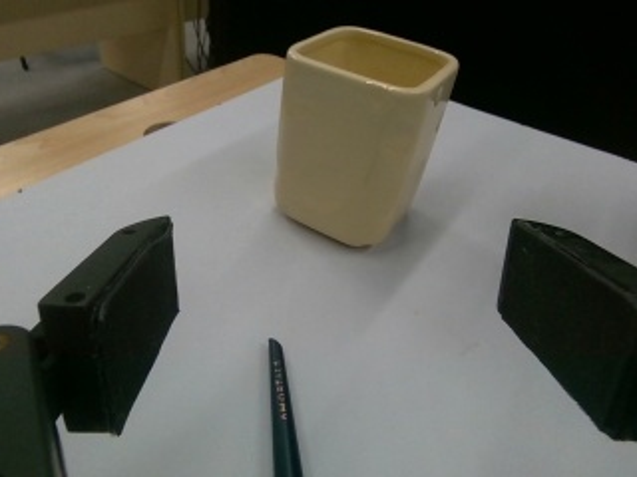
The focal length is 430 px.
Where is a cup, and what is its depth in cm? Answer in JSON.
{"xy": [369, 80], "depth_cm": 21.2}
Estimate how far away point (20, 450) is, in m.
0.047
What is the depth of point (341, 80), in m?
0.218
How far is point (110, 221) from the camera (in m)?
0.282
